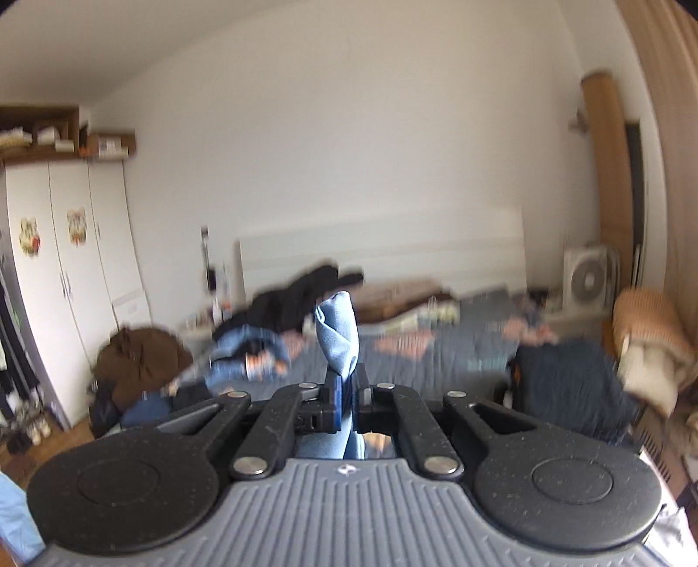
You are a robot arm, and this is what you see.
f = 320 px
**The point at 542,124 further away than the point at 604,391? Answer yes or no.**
Yes

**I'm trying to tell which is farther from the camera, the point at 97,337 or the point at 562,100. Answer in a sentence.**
Between the point at 97,337 and the point at 562,100, the one lying at greater depth is the point at 97,337.

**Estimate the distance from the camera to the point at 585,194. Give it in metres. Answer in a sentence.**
From where the picture was taken, the point at 585,194 is about 1.46 meters away.

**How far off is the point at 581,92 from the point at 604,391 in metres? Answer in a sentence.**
Measured point to point, the point at 604,391 and the point at 581,92 are 1.87 meters apart.

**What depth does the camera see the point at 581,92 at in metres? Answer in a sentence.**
The distance from the camera to the point at 581,92 comes out to 1.29 meters.

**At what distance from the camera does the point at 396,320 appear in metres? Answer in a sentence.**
Along the camera's viewing axis, the point at 396,320 is 1.46 meters out.

